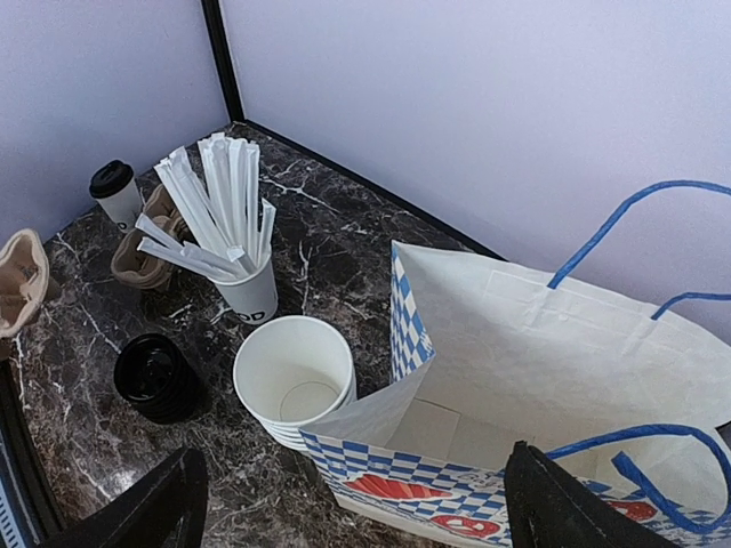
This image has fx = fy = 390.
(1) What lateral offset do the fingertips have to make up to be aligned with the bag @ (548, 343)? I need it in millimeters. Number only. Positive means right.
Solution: 132
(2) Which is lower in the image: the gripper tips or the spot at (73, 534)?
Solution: the spot at (73, 534)
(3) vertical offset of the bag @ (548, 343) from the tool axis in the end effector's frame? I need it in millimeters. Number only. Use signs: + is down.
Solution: 60
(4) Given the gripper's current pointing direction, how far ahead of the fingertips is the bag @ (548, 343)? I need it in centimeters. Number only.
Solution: 13.8
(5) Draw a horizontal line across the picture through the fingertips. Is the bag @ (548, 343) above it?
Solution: yes
